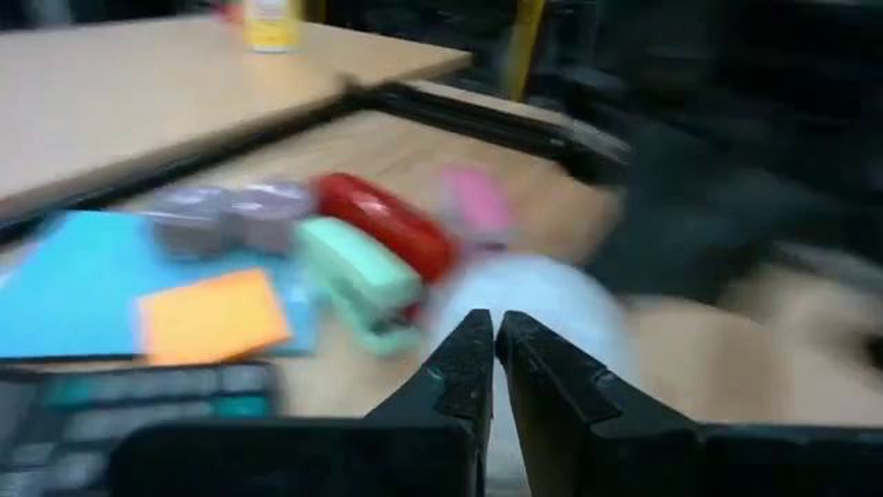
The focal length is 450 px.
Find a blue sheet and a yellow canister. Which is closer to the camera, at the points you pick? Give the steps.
Blue sheet: pixel (97, 264), depth ≈ 32.2 cm
Yellow canister: pixel (268, 22), depth ≈ 84.2 cm
Depths: 32.2 < 84.2
Answer: blue sheet
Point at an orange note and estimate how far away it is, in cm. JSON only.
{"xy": [213, 319], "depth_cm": 27.8}
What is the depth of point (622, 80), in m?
0.19
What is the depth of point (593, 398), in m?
0.06
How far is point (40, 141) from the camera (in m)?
0.49
